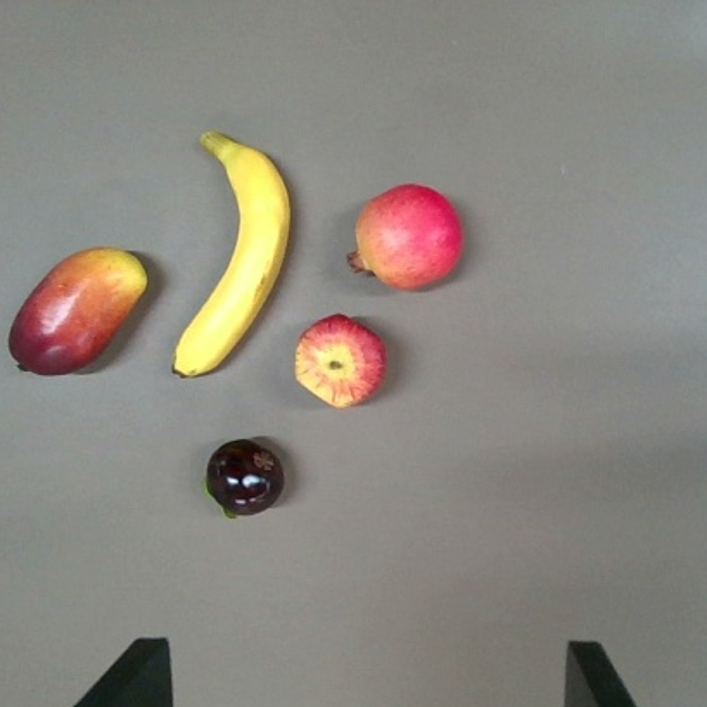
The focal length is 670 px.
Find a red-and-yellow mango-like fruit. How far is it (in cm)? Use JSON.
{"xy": [83, 301], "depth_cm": 49.9}
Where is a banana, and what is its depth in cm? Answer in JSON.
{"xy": [215, 332], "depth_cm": 51.3}
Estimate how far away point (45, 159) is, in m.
0.532
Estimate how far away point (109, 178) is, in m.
0.534
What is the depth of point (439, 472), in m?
0.563
